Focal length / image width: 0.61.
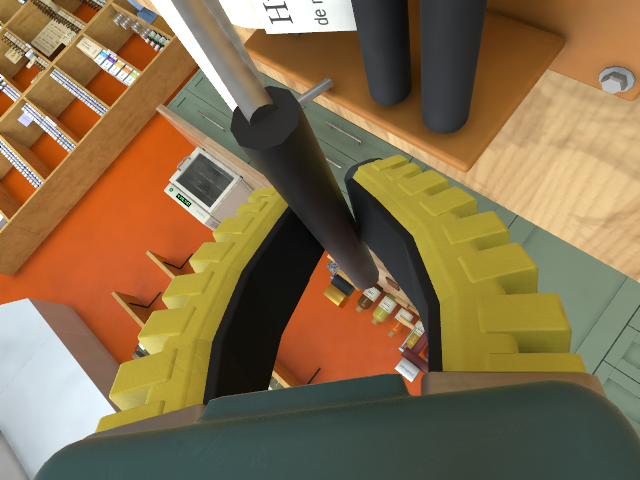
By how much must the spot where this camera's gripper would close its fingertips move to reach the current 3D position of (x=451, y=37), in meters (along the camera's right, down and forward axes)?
(0.044, -0.066, 0.009)

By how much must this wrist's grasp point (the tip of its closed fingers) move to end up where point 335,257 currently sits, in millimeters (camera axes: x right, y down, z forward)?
(0, 17, 1)

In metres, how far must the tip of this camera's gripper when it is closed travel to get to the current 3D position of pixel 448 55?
0.08

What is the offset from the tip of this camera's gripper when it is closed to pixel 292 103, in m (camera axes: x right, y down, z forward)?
(-0.011, -0.015, -0.067)

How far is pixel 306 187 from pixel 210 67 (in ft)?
0.20

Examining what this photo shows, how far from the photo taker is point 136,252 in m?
2.58

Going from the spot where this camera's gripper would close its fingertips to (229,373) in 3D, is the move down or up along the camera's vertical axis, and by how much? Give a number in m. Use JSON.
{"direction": "down", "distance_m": 0.038}

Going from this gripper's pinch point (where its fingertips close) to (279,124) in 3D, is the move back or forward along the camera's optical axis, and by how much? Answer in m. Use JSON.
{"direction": "back", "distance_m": 0.068}

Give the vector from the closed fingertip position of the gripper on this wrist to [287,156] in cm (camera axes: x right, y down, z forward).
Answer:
(-1.2, -0.5, -6.5)

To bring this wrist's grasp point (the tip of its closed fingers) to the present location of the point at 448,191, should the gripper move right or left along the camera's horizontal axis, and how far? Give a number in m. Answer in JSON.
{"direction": "right", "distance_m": 0.027}

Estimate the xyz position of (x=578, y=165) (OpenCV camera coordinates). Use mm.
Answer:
(201, -58, 309)

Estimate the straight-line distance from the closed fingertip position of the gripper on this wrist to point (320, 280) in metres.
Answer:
2.09

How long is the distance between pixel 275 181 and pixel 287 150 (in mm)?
13

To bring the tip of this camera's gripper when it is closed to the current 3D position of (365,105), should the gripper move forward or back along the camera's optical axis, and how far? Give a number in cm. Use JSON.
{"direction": "forward", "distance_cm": 9.0}

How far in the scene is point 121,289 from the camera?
8.274 ft

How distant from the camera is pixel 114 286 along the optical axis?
254.2 cm

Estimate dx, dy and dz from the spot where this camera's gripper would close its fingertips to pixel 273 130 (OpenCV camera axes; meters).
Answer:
(-0.014, -0.010, -0.068)

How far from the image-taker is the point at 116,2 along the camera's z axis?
302.2 cm

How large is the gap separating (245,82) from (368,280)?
0.12m

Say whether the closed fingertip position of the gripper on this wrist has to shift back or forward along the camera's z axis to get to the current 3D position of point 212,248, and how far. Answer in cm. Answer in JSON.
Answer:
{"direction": "back", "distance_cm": 2.8}
